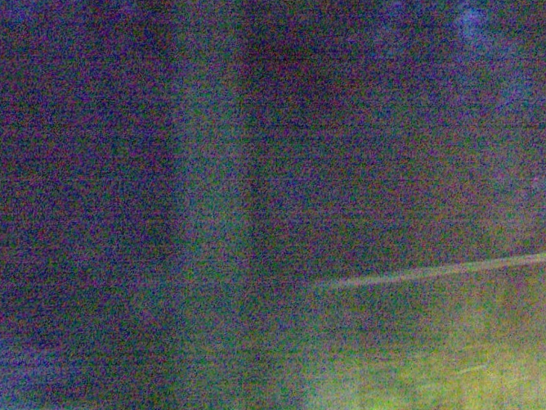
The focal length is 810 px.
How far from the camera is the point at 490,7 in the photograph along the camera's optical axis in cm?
480

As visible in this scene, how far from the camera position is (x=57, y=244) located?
474 cm

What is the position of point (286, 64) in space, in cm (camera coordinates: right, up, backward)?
(15, 132, -793)

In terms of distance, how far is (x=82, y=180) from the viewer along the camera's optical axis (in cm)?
619

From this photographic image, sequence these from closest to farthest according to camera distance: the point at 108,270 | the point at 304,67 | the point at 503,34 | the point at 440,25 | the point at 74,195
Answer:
the point at 108,270 < the point at 503,34 < the point at 74,195 < the point at 304,67 < the point at 440,25

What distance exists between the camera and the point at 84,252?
14.5 feet

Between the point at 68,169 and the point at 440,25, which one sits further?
the point at 440,25

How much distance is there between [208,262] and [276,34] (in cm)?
406

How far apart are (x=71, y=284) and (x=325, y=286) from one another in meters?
4.31

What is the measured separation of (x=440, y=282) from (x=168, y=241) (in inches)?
190

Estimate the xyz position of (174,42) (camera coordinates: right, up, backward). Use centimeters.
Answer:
(-96, 158, -838)

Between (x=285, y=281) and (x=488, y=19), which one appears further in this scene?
(x=285, y=281)

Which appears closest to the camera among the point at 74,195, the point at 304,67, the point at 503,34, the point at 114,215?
the point at 503,34

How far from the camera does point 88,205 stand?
5.77m

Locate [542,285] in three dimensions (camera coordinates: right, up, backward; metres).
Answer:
(3.10, -0.90, -9.03)

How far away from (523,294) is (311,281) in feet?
8.26

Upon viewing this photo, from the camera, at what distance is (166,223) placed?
13.7ft

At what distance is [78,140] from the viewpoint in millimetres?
6394

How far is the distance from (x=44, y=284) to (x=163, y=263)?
82 centimetres

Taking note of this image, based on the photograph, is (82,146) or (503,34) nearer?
(503,34)

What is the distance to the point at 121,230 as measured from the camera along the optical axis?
511 cm

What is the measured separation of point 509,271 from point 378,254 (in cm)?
558

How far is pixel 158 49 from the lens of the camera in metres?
8.31
